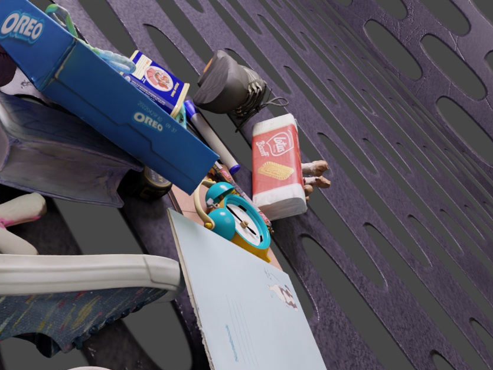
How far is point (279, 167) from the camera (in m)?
0.83
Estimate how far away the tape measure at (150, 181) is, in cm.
65.6
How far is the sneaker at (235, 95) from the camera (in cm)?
90.9
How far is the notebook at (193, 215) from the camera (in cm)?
72.3
